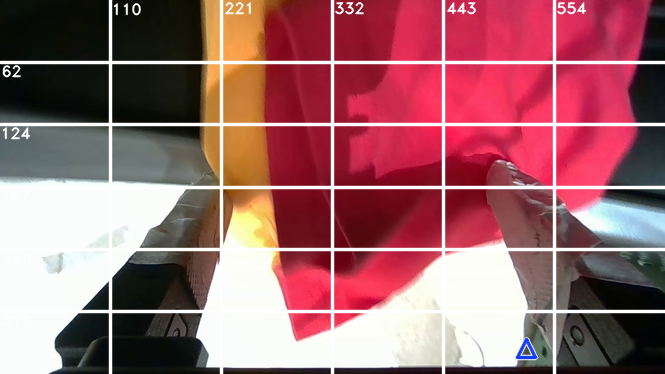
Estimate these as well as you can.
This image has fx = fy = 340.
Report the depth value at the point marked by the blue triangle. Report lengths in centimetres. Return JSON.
{"value_cm": 63.0}
